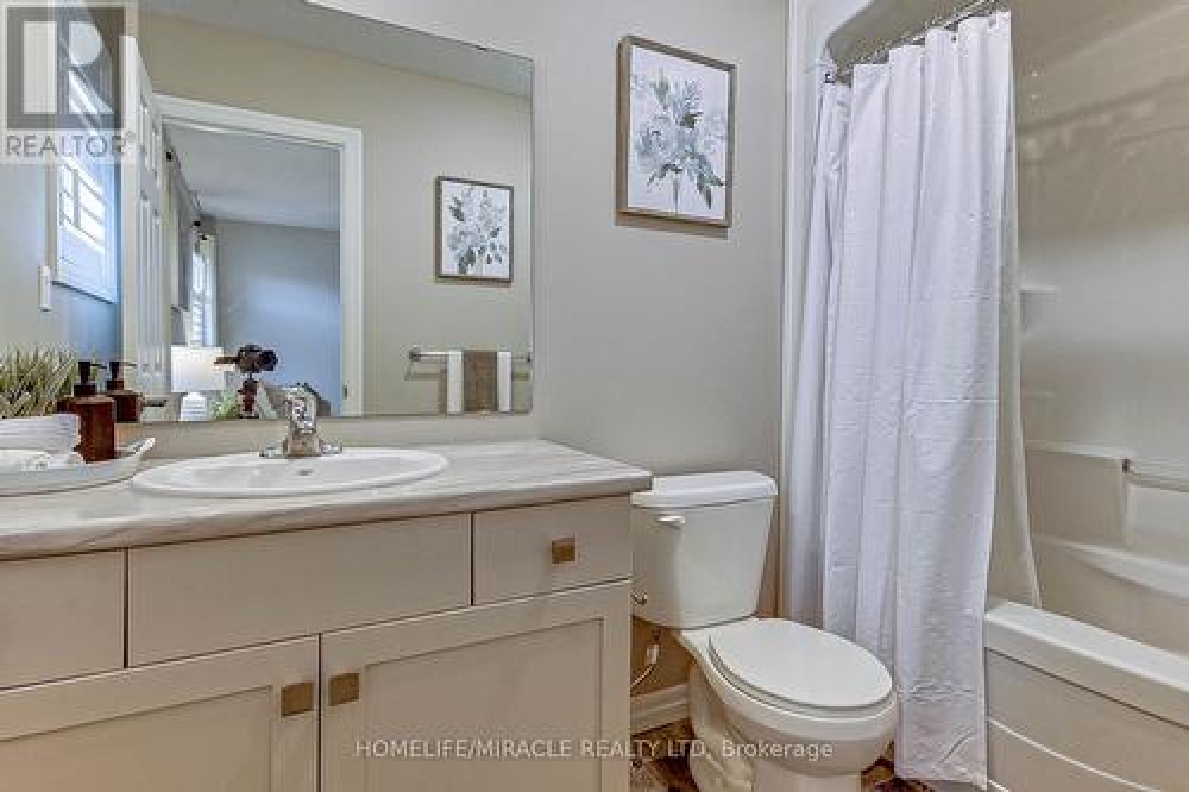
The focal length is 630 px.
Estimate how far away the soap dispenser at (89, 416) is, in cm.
111.6
